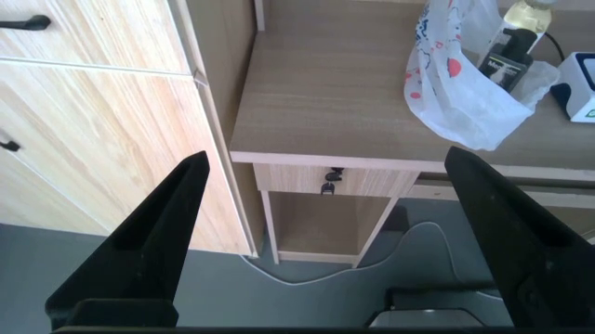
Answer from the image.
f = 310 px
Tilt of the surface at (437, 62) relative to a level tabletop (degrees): 78°
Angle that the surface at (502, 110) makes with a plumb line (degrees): 16°
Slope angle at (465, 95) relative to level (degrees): 79°
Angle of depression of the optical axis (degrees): 55°
